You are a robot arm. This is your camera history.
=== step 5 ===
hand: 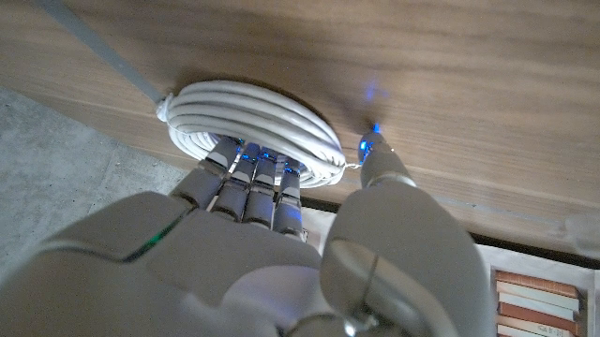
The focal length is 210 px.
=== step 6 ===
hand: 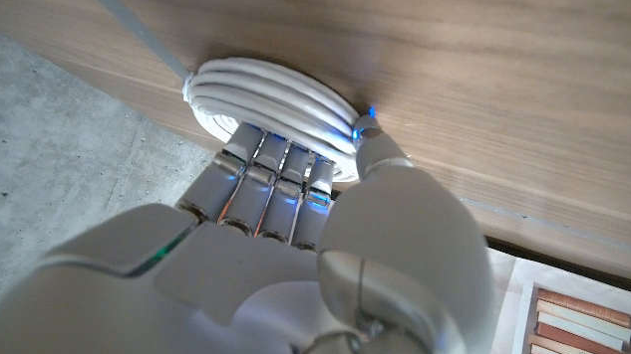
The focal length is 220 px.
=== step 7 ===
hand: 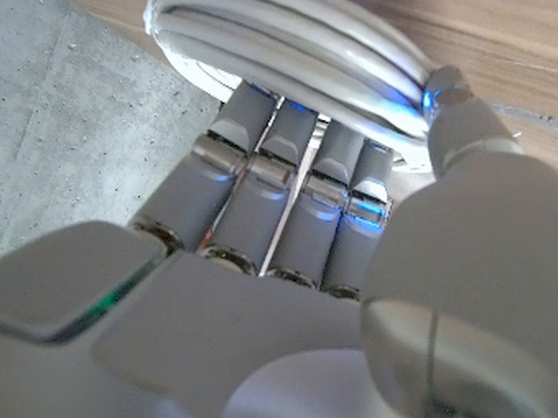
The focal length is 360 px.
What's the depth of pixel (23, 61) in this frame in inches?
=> 16.1 inches from the camera.
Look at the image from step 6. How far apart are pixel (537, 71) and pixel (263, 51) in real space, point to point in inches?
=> Approximately 4.3 inches.
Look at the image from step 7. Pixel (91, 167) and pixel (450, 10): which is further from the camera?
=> I'd go with pixel (91, 167).
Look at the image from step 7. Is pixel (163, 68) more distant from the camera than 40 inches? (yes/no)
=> no
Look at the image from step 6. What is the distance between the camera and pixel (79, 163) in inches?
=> The camera is 12.5 inches from pixel (79, 163).
